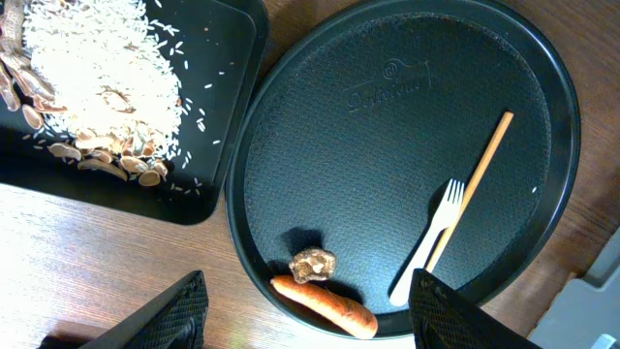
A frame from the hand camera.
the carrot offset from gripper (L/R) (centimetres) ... 3.1 right
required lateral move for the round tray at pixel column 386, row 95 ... right
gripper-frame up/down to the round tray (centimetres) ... 1.0 up
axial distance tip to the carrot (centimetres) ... 16.6
